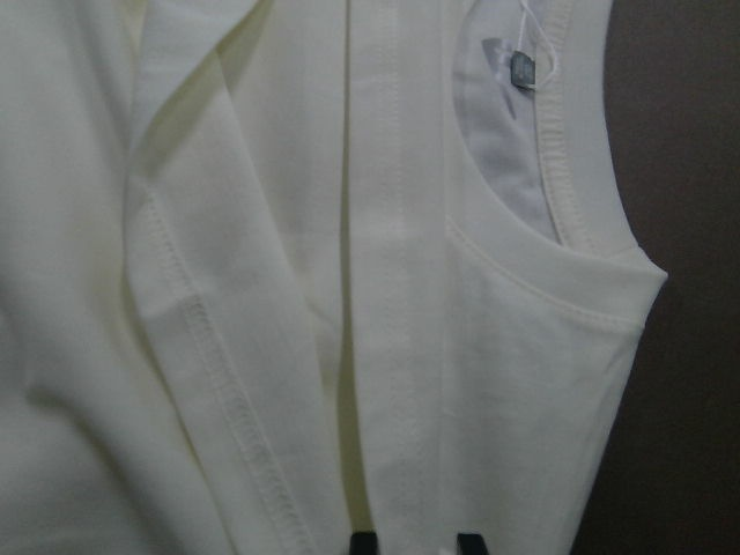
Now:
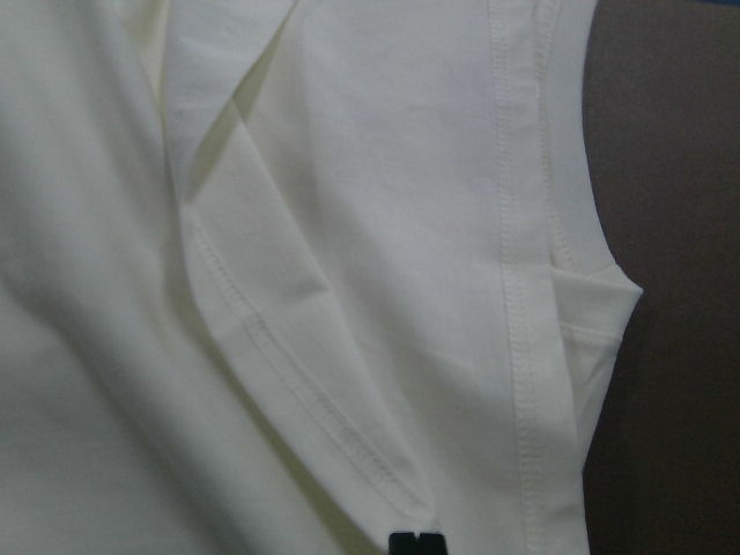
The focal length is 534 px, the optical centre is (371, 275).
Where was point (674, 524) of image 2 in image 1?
out of view
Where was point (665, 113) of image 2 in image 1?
out of view
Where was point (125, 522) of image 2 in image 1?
out of view
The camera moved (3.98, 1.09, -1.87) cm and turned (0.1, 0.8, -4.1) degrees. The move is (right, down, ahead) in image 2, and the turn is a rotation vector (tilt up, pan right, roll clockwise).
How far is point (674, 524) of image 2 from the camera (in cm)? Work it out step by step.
Same point in image 1: out of view, so can't triangulate
Depth by eye ~ 19.6 cm
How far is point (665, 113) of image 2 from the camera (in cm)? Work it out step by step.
Same point in image 1: out of view, so can't triangulate
Depth by eye ~ 23.9 cm
